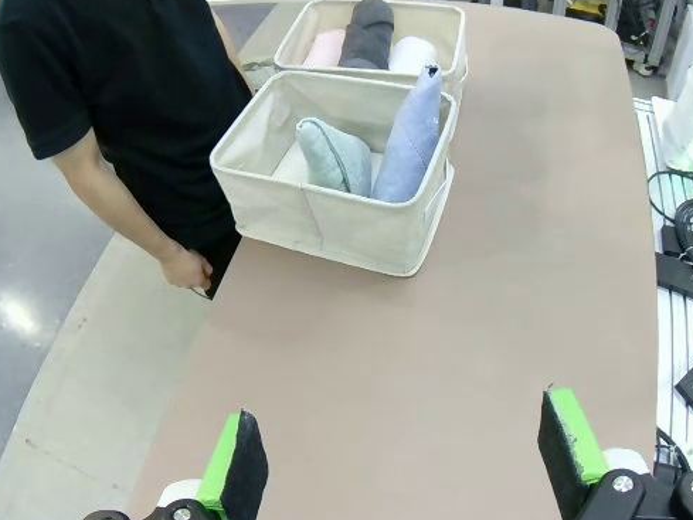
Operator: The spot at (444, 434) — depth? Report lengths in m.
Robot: It's about 0.555 metres away.
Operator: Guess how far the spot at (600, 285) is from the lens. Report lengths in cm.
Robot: Somewhere near 63.7 centimetres.
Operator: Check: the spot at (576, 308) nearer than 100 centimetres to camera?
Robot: Yep
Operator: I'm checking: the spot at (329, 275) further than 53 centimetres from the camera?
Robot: Yep
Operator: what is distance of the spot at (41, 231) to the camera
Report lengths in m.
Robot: Looks like 2.070 metres.
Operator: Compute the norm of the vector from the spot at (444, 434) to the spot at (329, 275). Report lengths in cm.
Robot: The distance is about 26.0 centimetres.
